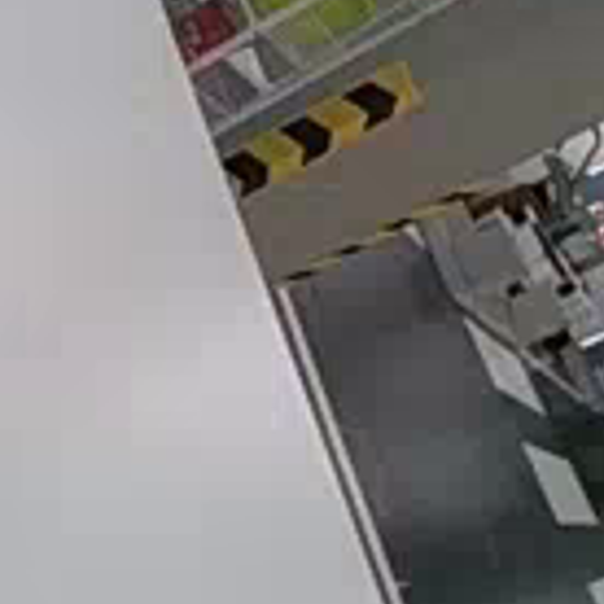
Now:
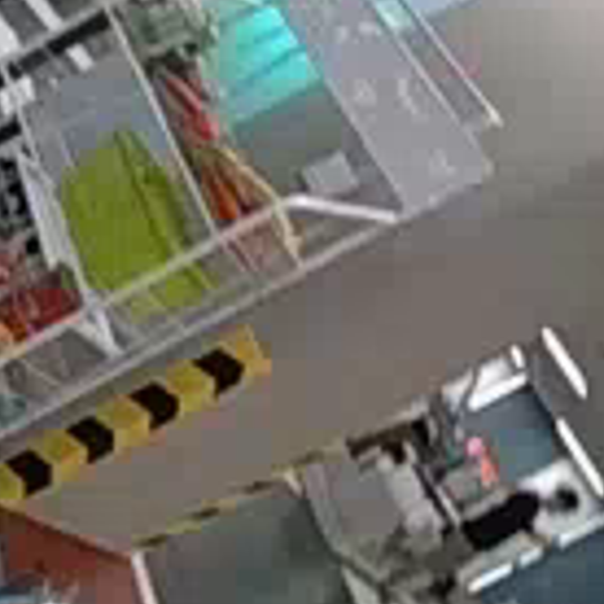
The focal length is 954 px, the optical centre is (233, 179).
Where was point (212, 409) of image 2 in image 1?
[363, 143]
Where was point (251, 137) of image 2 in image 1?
out of view
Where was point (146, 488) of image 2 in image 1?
[295, 224]
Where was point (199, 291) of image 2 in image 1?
[361, 11]
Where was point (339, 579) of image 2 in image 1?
[462, 327]
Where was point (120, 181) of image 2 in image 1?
out of view
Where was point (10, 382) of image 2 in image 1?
hidden
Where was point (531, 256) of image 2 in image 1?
out of view
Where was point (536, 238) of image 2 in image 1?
out of view
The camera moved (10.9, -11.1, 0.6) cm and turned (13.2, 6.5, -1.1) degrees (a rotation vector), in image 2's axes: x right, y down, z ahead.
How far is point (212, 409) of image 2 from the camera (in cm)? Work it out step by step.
In image 1: (363, 143)
Lens distortion: small
With the camera's turn undone = (363, 143) rotated by (-13.2, -6.5, 1.1) degrees = (253, 366)
Disparity in y = 366 − 409 = -43 px
Pixels from centre = 366 − 179 = 187 px
Depth = (focal length × move down − pixels from centre × move ahead) / disparity = (954 × (-11.1) − 187 × 0.6) / (-43) = (-10589.4 − 112.2) / (-43) = -10701.6 / (-43) = 248.9 cm
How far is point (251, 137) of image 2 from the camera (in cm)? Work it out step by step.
In image 1: out of view, so can't triangulate
Estimated depth ≈ 275.1 cm
